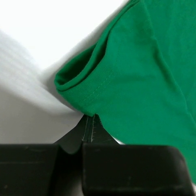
Which direction and how far sideways to align the fingertips with the green cloth located at (x=145, y=81)? (Unit: centimeters)
5.8 to the right
Distance of the green cloth located at (x=145, y=81) from the lens? (Unit: centimeters) Just the number.
17.5
